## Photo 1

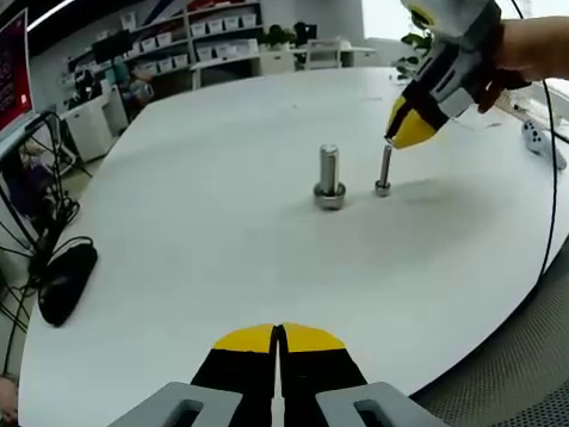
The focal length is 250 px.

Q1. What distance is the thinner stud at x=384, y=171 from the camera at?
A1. around 26.3 cm

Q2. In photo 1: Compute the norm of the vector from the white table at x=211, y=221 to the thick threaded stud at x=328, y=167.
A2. around 14.1 cm

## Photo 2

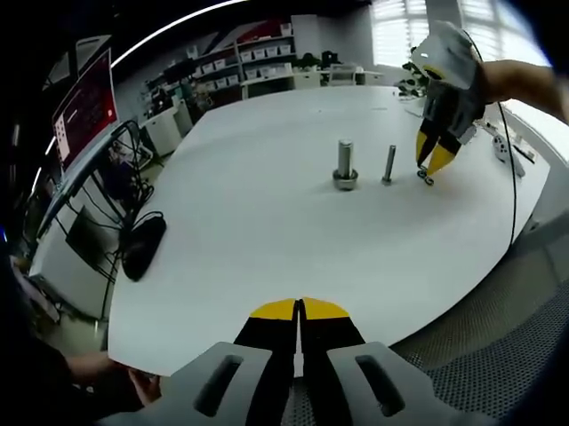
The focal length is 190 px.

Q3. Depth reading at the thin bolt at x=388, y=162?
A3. around 22.9 cm

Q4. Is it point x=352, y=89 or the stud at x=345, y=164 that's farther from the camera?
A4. point x=352, y=89

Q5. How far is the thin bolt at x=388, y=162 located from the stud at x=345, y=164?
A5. around 6.4 cm

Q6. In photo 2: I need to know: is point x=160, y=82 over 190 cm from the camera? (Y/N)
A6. Y

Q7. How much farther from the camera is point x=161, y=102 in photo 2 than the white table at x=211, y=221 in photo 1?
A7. 280.4 cm

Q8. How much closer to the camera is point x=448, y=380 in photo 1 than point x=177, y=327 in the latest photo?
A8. 2.4 cm

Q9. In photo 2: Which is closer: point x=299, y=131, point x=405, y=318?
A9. point x=405, y=318

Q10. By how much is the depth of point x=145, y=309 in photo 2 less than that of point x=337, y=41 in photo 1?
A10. 243.0 cm

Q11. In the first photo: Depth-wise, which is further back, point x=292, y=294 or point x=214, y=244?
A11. point x=214, y=244

